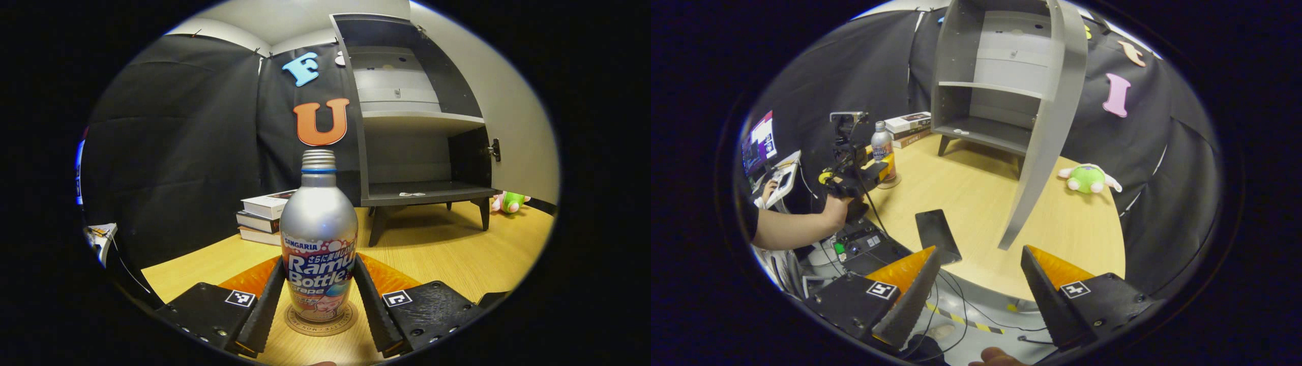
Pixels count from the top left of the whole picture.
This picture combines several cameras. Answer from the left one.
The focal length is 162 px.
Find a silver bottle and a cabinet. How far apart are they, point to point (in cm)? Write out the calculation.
Silver bottle: at (317, 239), depth ≈ 9.4 cm
Cabinet: at (422, 193), depth ≈ 30.9 cm
Offset across the image ≈ 22.0 cm
Depth offset = 30.9 − 9.4 = 21.5 cm
Total distance = √(offset across the image² + depth offset²) = √(22.0² + 21.5²) = 30.8 cm
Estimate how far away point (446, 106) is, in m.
0.370
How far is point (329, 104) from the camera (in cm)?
70.8
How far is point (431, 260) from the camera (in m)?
0.214
